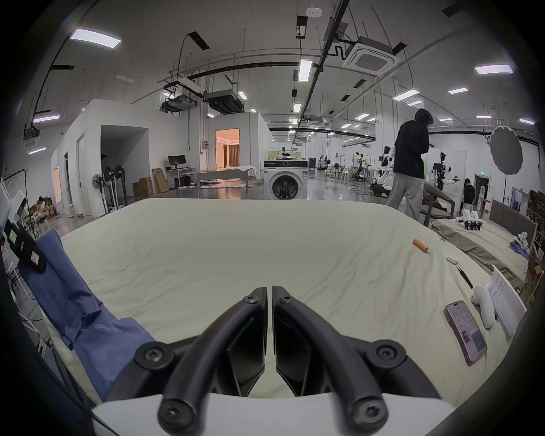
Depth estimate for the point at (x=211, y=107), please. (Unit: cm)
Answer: 499.4cm.
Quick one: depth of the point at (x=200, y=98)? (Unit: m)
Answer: 5.119m.
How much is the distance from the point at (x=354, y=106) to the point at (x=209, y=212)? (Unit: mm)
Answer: 9435mm.
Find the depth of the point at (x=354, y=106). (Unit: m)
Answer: 6.486m.
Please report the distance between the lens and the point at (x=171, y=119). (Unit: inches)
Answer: 188.3in.
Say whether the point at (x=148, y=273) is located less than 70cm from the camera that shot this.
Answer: Yes.
